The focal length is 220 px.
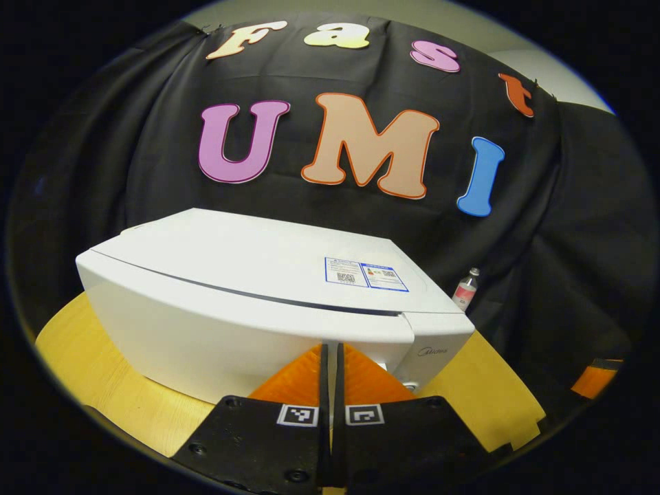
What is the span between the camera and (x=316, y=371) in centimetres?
10.4

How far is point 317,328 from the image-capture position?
5.30 inches

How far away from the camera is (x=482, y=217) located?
1.803 feet

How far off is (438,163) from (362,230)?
0.307 meters

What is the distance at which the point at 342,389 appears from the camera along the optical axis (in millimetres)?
86

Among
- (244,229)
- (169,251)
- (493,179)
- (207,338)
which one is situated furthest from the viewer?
(493,179)

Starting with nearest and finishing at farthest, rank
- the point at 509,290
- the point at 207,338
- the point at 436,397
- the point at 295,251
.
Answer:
the point at 436,397, the point at 207,338, the point at 295,251, the point at 509,290

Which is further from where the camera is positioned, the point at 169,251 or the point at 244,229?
the point at 244,229

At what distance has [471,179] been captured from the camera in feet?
1.675

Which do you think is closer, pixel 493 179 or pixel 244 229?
pixel 244 229

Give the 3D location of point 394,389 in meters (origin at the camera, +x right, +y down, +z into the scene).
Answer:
(0.032, 0.081, 0.085)

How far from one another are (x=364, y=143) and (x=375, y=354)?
535 mm

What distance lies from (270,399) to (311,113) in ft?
2.068

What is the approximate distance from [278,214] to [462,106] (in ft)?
2.216

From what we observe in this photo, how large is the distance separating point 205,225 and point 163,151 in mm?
588

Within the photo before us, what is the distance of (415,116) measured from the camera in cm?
46.5

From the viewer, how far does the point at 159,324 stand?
0.129 m

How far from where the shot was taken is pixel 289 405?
0.067 metres

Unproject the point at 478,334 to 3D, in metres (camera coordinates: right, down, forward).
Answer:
(0.429, 0.283, 0.479)

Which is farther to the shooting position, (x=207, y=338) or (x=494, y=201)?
(x=494, y=201)

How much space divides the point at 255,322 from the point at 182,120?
81.7 centimetres

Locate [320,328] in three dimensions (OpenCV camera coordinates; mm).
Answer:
(-7, 60, 135)

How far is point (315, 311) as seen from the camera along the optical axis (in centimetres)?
14.9
